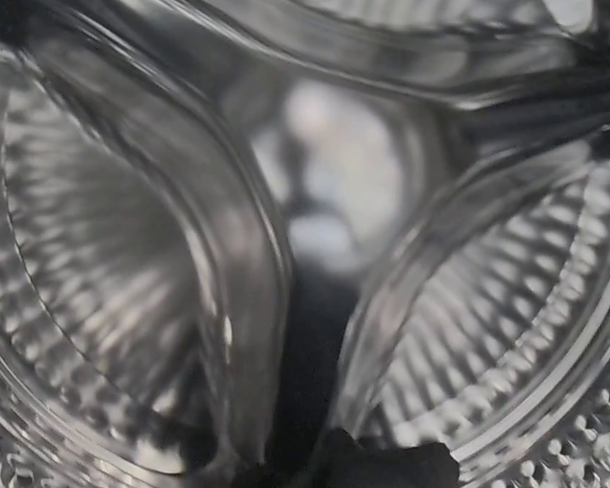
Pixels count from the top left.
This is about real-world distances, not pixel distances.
distance from pixel <303, 105> to pixel <555, 480> is roughly 26 cm
Looking through the camera, pixel <555, 480> is about 17 cm away.
In camera coordinates, pixel <599, 331> has a depth of 21 cm.
